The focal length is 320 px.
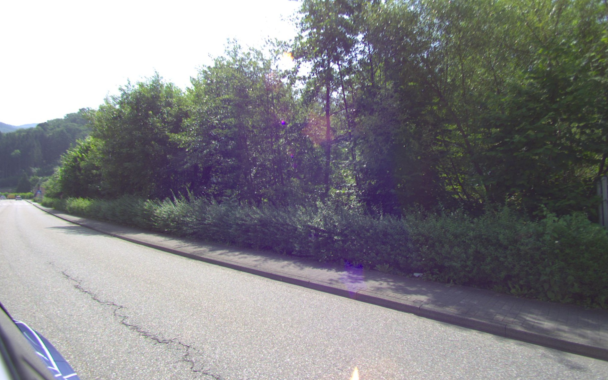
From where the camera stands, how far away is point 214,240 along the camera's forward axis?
11054mm

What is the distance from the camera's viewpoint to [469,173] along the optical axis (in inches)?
448

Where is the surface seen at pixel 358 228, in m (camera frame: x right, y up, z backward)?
(1.21, -0.83, -7.15)

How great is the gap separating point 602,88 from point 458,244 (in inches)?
195

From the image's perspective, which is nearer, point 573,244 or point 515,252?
point 573,244

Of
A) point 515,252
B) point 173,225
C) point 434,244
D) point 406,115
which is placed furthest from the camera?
point 173,225

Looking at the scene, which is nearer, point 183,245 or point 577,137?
point 577,137

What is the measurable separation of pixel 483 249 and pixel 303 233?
3.72m

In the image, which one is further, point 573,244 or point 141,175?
point 141,175

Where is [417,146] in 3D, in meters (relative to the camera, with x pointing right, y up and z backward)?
(3.03, 1.13, -8.63)

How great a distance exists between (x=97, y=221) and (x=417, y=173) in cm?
2196

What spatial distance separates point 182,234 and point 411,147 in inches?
338

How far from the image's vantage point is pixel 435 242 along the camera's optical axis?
5.78 m

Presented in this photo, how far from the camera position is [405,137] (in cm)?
807

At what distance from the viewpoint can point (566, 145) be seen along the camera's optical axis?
22.1ft

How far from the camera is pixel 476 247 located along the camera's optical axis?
530 cm

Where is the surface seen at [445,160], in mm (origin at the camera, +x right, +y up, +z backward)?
(3319, 663, -7560)

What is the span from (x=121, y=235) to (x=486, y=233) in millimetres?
14006

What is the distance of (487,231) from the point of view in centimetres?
540

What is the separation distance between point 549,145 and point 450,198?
3.00m

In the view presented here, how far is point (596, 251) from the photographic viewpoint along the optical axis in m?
4.36

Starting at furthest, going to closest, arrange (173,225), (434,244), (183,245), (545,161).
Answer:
(173,225), (183,245), (545,161), (434,244)

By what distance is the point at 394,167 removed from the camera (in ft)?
28.5
